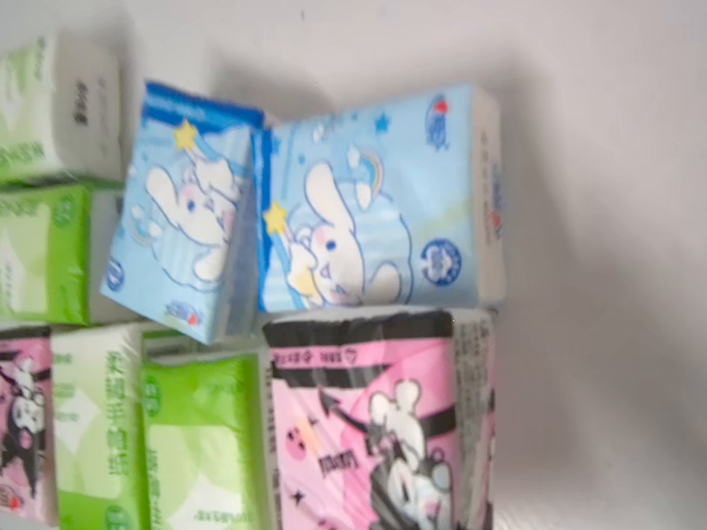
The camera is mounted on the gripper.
Operator: Who's closer to the camera, the surface at (x=262, y=404) or the surface at (x=312, y=389)?
Robot: the surface at (x=312, y=389)
Operator: Tell me if the surface at (x=517, y=467) is beyond 90 millimetres from the camera.
Robot: yes
Operator: checking depth order, the surface at (x=207, y=221) or the surface at (x=378, y=134) nearer the camera?
Robot: the surface at (x=378, y=134)
Operator: How far off is the surface at (x=236, y=340) from whoever took this picture?
Robot: 181 millimetres
